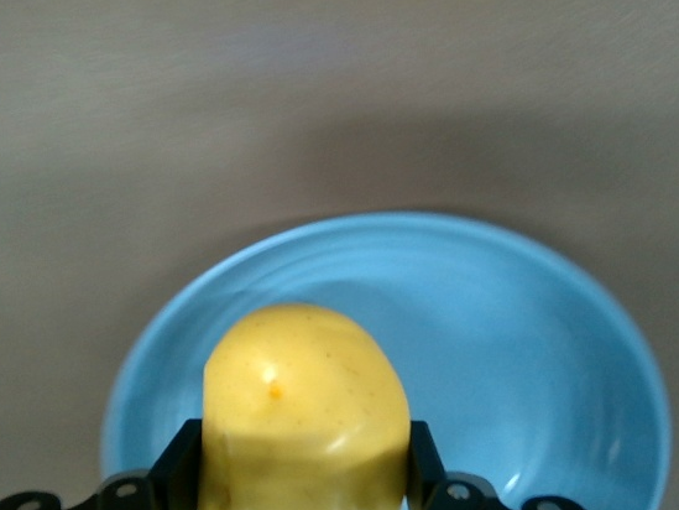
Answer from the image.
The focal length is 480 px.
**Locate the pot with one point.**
I can't spot any pot.

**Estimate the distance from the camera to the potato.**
Seen from the camera, the potato lies at a depth of 12.4 centimeters.

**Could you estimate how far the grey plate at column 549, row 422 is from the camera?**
I can't find the grey plate in this picture.

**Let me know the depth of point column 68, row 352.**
In camera coordinates, point column 68, row 352 has a depth of 19.1 centimeters.

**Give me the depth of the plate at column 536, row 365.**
The z-distance from the camera to the plate at column 536, row 365 is 17.9 centimeters.

